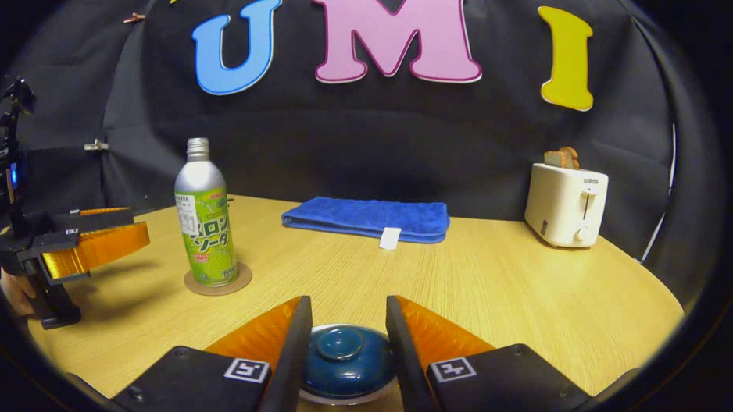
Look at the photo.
Depth of point (171, 338) from the viewer, in cm? Roughly is fine. Tell me briefly. -> Looks like 16 cm.
I'd like the distance from the camera to point (479, 292). (Unit: cm) Roughly is fine. Answer in a sentence. -> It's roughly 30 cm from the lens.
Quick one: depth of point (398, 265), in cm? Roughly is fine. Answer in a sentence. -> It's 39 cm away.
I need to know which of point (433, 319) and point (274, 236) is farther from the camera. Answer in a sentence. -> Point (274, 236) sits farther back.
Guess how far point (367, 45) is from the lens. (Unit: cm) Roughly is fine. Tell me briefly. -> Estimated at 48 cm.
